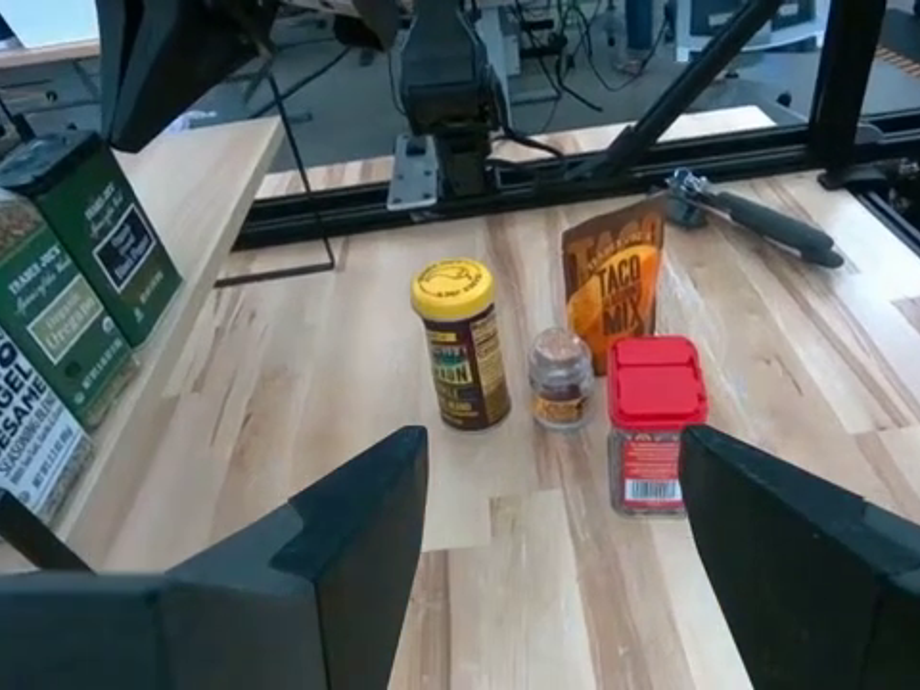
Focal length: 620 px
Of the gripper's right or left sides in the wrist camera view, which one has the yellow-capped jar?
(a) right (b) left
Answer:
(b) left
Should an alarm that triggers when the yellow-capped jar is left of the gripper in the camera view stay silent?
(a) no (b) yes
Answer:
(a) no
